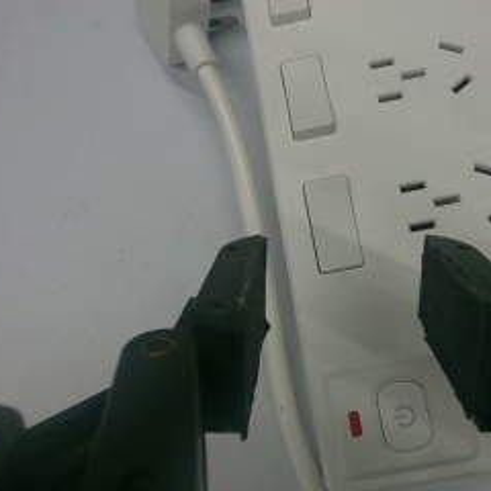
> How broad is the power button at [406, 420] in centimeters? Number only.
1.3
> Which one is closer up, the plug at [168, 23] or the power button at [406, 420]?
power button
